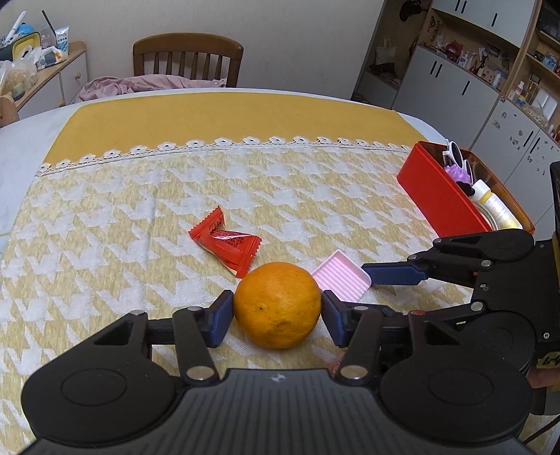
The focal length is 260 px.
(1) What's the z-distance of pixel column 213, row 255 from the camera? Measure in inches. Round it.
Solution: That's 8 inches.
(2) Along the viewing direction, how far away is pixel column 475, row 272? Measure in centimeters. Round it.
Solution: Looks like 13 centimeters.
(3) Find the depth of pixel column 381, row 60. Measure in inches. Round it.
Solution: About 94 inches from the camera.
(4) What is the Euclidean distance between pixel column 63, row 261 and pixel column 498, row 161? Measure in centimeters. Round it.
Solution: I'd say 232 centimeters.
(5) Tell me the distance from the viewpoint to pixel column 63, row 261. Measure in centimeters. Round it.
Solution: The camera is 17 centimeters from pixel column 63, row 261.
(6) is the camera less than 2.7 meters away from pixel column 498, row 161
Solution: Yes.
